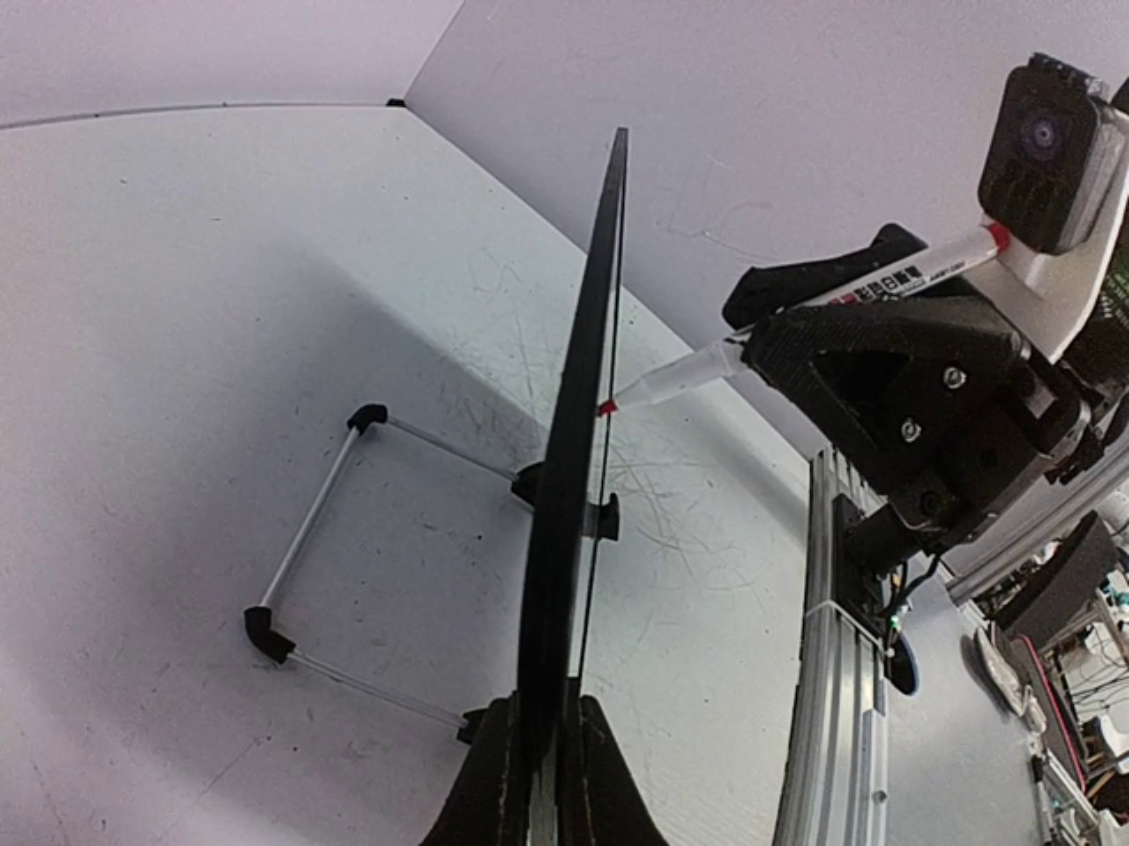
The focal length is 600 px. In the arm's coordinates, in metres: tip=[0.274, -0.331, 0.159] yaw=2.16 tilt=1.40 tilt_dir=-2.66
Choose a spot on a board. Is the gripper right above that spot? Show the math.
Board: at (574, 459)
Spot straight below the gripper: (317, 833)
Error right in the picture ≈ -0.021 m, ignoring height (the point only appears right of the landing spot because of the viewpoint)
Error up in the picture ≈ 0.020 m
Picture right, in the arm's axes = (cos(yaw), sin(yaw)) = (cos(2.16), sin(2.16)) = (-0.556, 0.831)
Picture up, in the arm's axes = (-sin(yaw), cos(yaw)) = (-0.831, -0.556)
Move = error right × picture right + error up × picture up = -0.021 × (-0.556, 0.831) + 0.020 × (-0.831, -0.556) = (-0.005, -0.029) m
New position = tip + move = (0.274, -0.331) + (-0.005, -0.029) = (0.269, -0.360) m
Distance to move = √((-0.005)² + (-0.029)²) = 0.029 m
Lined up (within 0.02 m)? 0.029 ≥ 0.02, so no
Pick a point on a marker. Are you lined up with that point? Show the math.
Marker: at (911, 272)
Spot straight below the gripper: (317, 833)
Error right in the picture ≈ 0.059 m
Error up in the picture ≈ 0.093 m
Picture right, in the arm's axes = (cos(yaw), sin(yaw)) = (cos(2.16), sin(2.16)) = (-0.556, 0.831)
Picture up, in the arm's axes = (-sin(yaw), cos(yaw)) = (-0.831, -0.556)
Move = error right × picture right + error up × picture up = 0.059 × (-0.556, 0.831) + 0.093 × (-0.831, -0.556) = (-0.110, -0.003) m
New position = tip + move = (0.274, -0.331) + (-0.110, -0.003) = (0.164, -0.334) m
Distance to move = √((-0.110)² + (-0.003)²) = 0.110 m
Lined up (within 0.02 m)? 0.110 ≥ 0.02, so no
